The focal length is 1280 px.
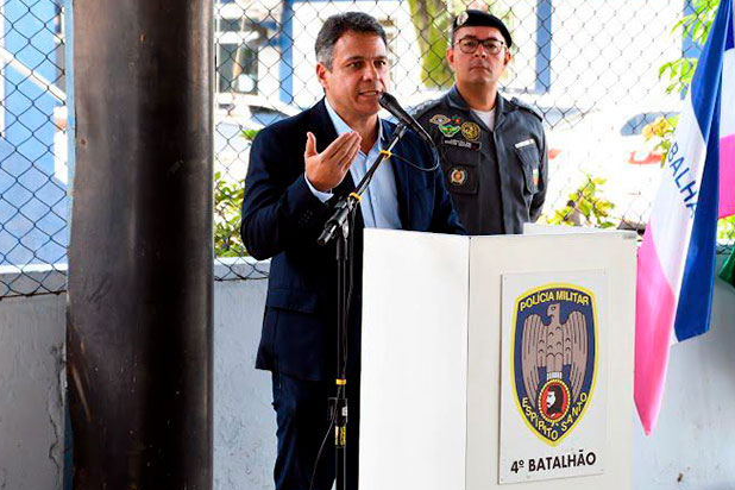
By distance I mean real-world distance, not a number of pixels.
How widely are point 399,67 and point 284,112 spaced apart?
13.3ft

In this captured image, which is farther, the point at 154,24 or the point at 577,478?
the point at 154,24

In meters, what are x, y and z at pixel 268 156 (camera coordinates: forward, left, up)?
(3.63, 0.28, 0.25)

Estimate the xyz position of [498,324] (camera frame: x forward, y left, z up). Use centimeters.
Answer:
(288, -30, -18)

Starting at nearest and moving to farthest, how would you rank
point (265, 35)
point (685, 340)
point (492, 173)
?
point (492, 173) → point (685, 340) → point (265, 35)

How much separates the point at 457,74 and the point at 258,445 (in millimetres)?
1522

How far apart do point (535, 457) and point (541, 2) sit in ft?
28.3

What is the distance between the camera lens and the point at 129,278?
3768mm

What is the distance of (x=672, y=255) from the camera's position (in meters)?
5.06

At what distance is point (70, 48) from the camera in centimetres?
398

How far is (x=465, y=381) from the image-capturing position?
113 inches

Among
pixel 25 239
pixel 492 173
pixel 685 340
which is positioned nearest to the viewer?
pixel 492 173

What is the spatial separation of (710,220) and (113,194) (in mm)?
2501

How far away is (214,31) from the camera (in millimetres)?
3933

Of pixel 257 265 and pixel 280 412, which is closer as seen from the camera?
pixel 280 412

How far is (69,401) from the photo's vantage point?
394cm

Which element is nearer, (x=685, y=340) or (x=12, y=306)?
(x=12, y=306)

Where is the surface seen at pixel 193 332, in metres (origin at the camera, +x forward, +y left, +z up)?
(3.87, 0.52, -0.26)

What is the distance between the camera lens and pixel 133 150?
12.3ft

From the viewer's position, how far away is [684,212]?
506 cm

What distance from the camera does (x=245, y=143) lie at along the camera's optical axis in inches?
286

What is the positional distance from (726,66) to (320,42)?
7.11 ft

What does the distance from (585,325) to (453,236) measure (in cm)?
39
